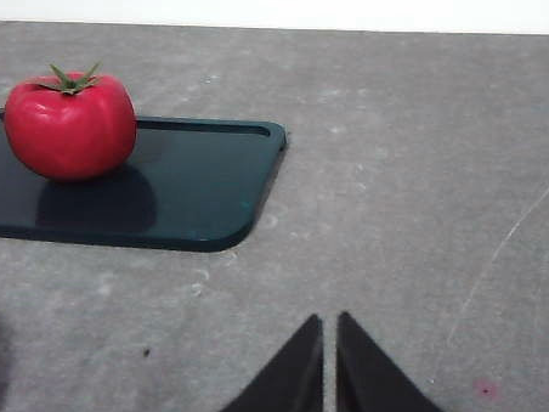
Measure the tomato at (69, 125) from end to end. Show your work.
True size ≈ 7.5 cm
Opposite edges: (67, 72), (73, 180)
Apparent size = √((73 − 67)² + (180 − 72)²) = 108 px
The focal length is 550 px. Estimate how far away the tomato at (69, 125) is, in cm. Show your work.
Depth = focal length × true size / apparent size = 550 × 7.5 / 108 = 38.2 cm
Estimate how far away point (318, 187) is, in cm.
38.7
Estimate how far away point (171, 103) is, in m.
0.508
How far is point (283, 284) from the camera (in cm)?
30.3
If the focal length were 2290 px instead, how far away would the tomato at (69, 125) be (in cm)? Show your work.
Depth = focal length × true size / apparent size = 2290 × 7.5 / 108 = 159.0 cm
